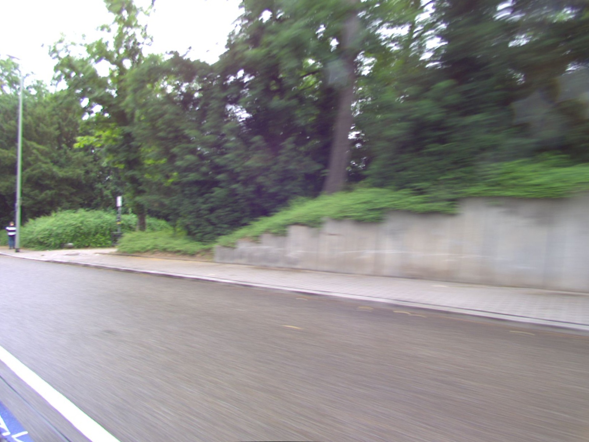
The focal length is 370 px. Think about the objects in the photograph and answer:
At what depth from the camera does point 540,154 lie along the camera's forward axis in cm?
722

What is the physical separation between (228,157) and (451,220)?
7.22m

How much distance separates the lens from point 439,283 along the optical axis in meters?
7.45

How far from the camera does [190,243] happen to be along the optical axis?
13.7 metres

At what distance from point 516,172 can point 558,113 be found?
1202 mm

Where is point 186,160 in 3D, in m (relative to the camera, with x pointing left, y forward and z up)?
(3.67, 12.39, 2.02)

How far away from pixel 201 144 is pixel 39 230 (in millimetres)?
14824

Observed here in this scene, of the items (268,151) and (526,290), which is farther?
(268,151)

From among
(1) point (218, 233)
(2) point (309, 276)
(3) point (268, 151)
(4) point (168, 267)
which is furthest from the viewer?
(1) point (218, 233)

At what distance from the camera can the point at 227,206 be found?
12261 millimetres

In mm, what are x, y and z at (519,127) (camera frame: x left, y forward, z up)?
(-4512, 7559, 1822)

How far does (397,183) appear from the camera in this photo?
8276 mm

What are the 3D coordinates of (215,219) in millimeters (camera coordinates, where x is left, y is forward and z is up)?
(2716, 12437, 48)

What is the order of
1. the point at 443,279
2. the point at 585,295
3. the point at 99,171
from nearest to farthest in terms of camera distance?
the point at 585,295, the point at 443,279, the point at 99,171

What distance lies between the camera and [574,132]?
6.92m

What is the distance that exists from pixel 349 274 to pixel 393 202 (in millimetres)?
1948

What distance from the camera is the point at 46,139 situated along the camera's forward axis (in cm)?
2474

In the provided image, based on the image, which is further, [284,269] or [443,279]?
[284,269]

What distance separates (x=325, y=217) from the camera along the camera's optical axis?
9227 mm

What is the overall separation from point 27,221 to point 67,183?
4997 mm

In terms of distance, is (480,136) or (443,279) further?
(443,279)

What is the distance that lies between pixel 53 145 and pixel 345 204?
84.3ft

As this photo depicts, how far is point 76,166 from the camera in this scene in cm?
2488
